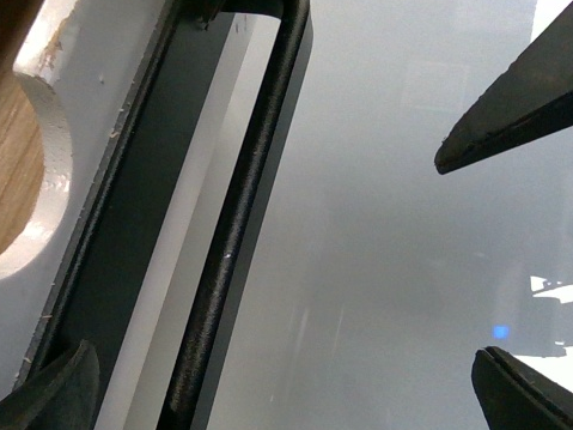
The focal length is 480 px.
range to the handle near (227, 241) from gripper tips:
27 millimeters
